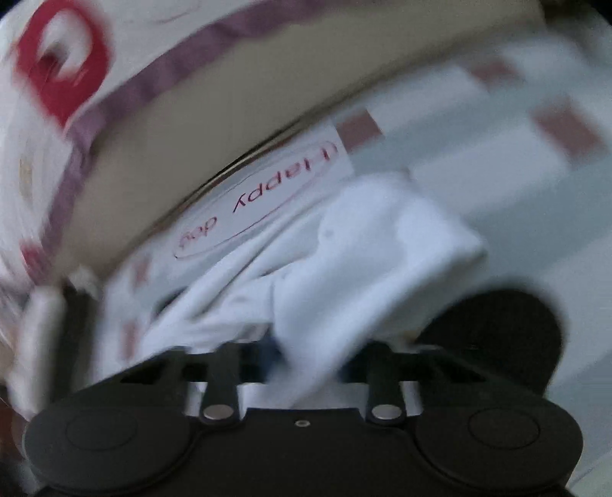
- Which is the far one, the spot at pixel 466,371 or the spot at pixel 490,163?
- The spot at pixel 490,163.
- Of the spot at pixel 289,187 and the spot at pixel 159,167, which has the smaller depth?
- The spot at pixel 289,187.
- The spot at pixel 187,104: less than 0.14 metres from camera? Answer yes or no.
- No.
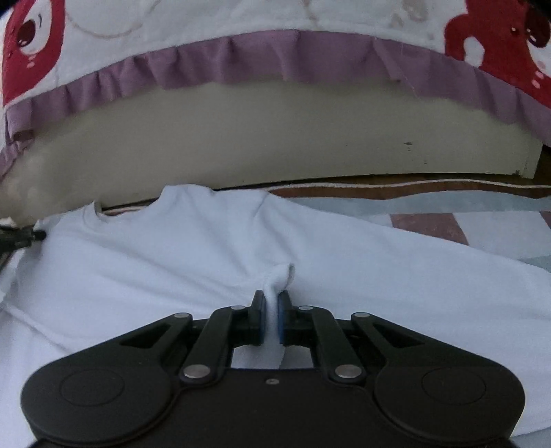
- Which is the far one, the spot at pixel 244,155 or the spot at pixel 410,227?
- The spot at pixel 244,155.
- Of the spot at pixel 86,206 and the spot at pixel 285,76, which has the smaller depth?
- The spot at pixel 285,76.
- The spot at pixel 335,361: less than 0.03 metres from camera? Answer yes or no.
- No.
